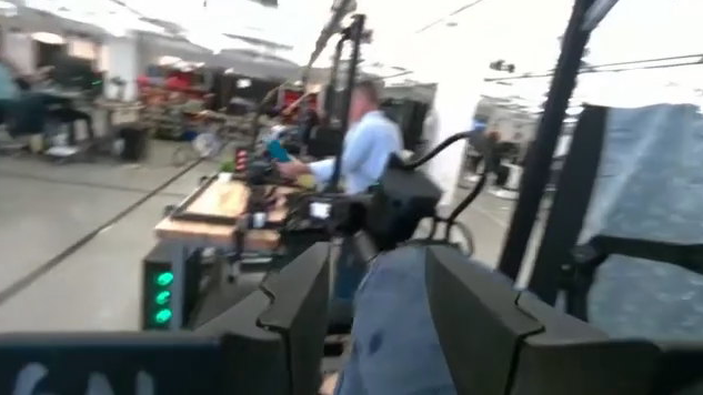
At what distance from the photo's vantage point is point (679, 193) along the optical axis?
6.323 ft

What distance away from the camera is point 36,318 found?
1995 millimetres

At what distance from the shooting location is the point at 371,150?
5.714 feet

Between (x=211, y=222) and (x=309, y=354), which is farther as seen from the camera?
(x=211, y=222)

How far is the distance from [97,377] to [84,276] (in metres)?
3.06

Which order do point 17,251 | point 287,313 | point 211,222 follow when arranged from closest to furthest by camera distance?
1. point 287,313
2. point 211,222
3. point 17,251

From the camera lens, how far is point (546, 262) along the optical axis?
2409 mm

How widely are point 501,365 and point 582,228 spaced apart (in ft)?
8.87

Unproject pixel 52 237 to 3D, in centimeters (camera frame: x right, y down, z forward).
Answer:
(-239.8, 32.6, 286.5)

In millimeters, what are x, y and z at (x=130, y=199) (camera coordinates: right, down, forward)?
(-2451, 19, 3974)

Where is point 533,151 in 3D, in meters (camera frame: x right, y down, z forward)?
(0.313, -0.079, 0.615)

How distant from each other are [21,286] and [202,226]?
1.58m

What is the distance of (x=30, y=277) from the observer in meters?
2.34

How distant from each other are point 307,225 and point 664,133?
7.612ft

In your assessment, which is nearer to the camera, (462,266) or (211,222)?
(462,266)

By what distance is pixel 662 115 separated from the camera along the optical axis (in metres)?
2.02

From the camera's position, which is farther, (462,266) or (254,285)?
(254,285)

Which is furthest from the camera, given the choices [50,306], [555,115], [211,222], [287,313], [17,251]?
[17,251]

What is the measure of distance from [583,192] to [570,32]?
2.09 m

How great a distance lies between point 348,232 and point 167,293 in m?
1.89

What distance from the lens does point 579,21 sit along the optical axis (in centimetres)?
55.8

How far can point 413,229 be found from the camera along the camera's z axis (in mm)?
375

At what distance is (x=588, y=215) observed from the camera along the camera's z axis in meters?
2.32
